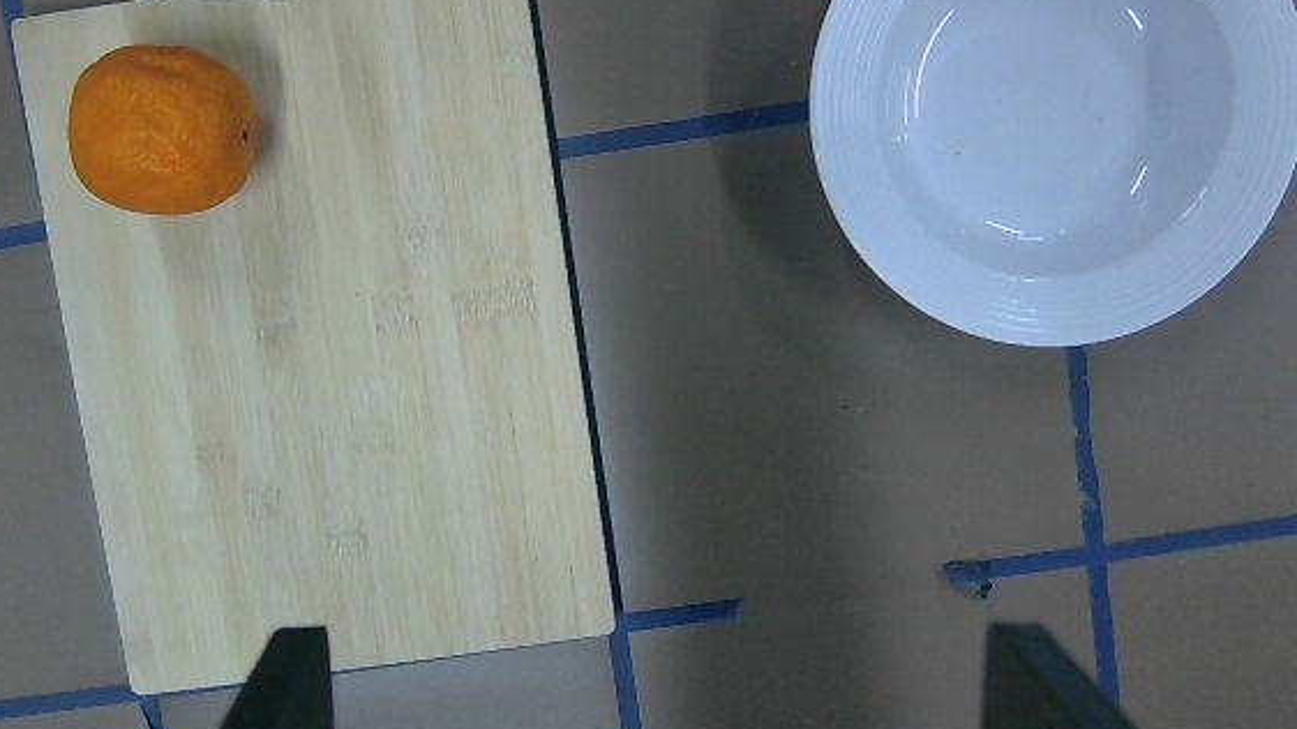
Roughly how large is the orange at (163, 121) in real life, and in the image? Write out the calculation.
Actual span ~ 7.1 cm
Edges: (159, 212), (168, 47)
Apparent span = sqrt((168 - 159)**2 + (212 - 47)**2) = 165 px
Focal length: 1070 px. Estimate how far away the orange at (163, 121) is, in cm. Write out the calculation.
Depth = focal length * actual span / apparent span = 1070 * 7.1 / 165 = 46.0 cm
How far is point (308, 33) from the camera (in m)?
0.502
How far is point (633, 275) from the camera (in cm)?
51.6
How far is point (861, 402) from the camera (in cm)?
52.2
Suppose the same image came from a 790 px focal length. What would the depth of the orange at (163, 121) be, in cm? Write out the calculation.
Depth = focal length * actual span / apparent span = 790 * 7.1 / 165 = 34.0 cm
